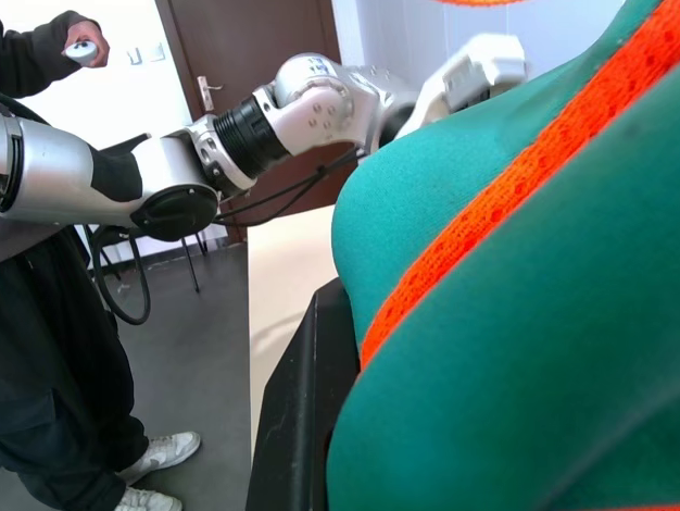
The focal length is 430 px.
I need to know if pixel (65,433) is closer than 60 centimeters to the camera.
no
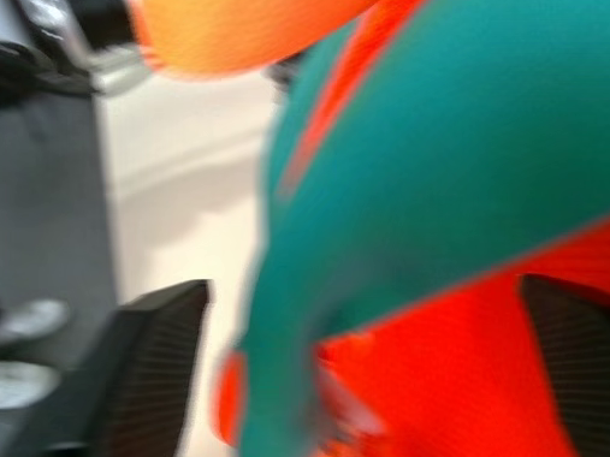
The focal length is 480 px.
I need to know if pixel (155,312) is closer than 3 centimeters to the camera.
no
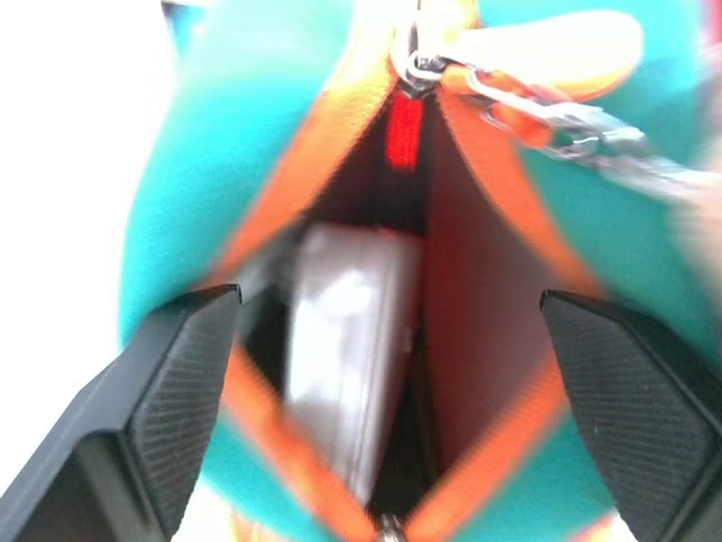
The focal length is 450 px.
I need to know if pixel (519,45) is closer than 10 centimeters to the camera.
yes
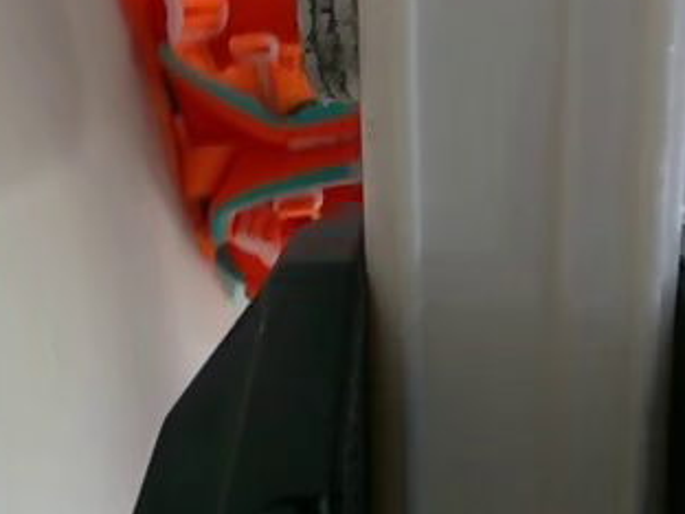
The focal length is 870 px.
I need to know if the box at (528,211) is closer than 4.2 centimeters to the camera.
no
